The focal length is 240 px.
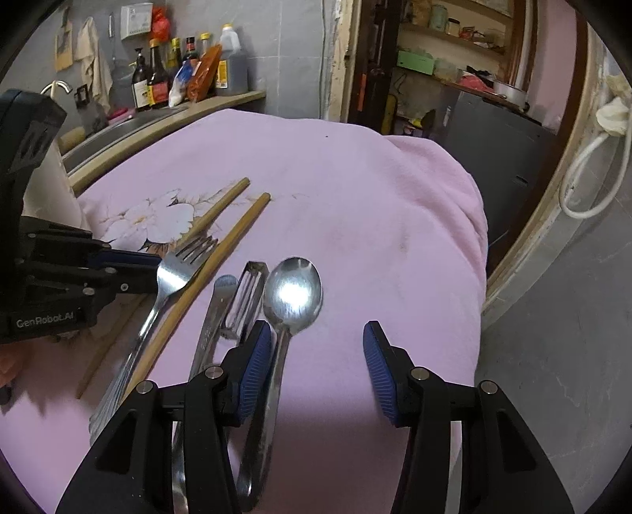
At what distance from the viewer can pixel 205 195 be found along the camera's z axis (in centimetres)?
20.8

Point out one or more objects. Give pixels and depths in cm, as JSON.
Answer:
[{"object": "spoon", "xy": [292, 293], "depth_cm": 13.8}, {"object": "counter", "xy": [168, 122], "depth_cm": 40.9}, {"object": "peeler", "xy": [245, 297], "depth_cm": 14.1}]

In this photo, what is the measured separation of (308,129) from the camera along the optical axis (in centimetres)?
31.4

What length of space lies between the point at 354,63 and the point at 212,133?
49.4 centimetres

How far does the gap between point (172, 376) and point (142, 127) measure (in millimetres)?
577

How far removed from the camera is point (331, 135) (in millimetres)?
296

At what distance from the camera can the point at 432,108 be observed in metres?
1.38

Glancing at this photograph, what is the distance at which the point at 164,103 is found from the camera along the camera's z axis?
0.56 metres

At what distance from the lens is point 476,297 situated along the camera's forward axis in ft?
0.48

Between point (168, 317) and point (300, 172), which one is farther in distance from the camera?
point (300, 172)

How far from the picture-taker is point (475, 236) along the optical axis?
17.7 centimetres

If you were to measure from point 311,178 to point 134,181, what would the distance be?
22.5 centimetres

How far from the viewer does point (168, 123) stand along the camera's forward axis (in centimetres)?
40.5

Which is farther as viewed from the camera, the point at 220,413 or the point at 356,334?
the point at 356,334

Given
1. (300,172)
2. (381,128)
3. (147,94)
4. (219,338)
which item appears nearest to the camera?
(219,338)

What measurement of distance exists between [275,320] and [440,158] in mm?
255

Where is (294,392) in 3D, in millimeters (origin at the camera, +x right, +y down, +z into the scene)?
(-9, 63, 106)

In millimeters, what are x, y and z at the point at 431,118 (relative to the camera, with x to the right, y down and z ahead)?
(718, -878, 1152)
